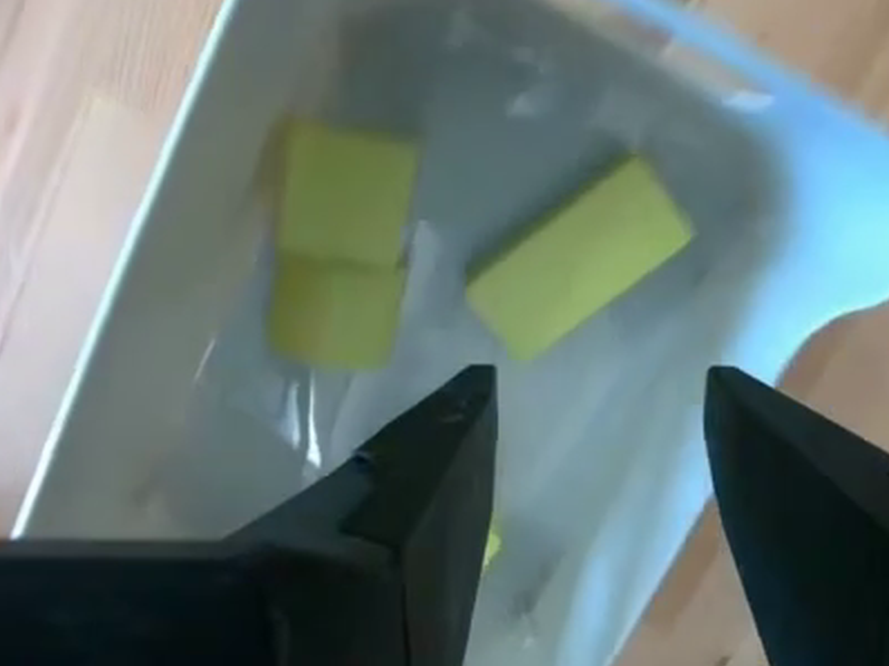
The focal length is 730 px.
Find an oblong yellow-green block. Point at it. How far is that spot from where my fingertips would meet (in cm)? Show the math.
Where the fingertips would meet: pixel (614, 403), depth ≈ 11.0 cm
Oblong yellow-green block: pixel (336, 300), depth ≈ 18.3 cm
Forward = object depth − fingertip depth = 18.3 − 11.0 = 7.3 cm
Right of the fingertips ≈ -6.3 cm
Down from the fingertips ≈ -1.3 cm
Distance = √(forward² + right² + down²) = √(7.3² + (-6.3)² + (-1.3)²) = 9.7 cm
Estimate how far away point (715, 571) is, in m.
0.26
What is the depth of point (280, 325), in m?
0.19
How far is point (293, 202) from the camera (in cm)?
17.0
